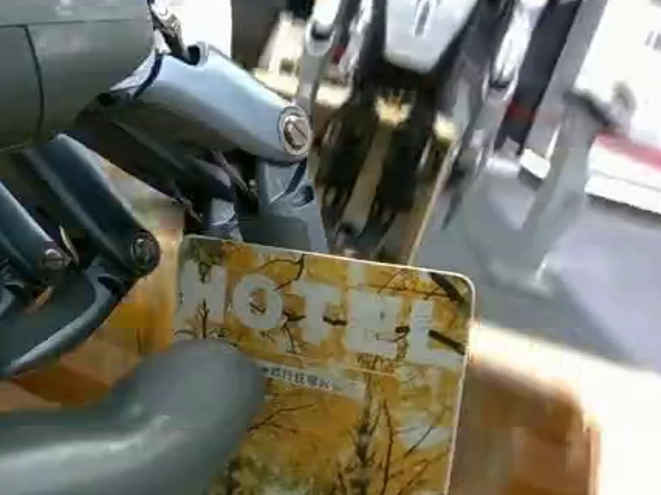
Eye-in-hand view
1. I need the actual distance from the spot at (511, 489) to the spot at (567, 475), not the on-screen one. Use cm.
around 1.8 cm
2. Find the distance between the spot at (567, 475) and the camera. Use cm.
around 20.2 cm
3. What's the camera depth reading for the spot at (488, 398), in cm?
around 18.8 cm
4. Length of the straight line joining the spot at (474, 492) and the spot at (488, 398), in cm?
around 3.0 cm
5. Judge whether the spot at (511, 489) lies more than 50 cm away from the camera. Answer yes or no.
no
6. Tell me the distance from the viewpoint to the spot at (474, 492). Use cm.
around 19.4 cm
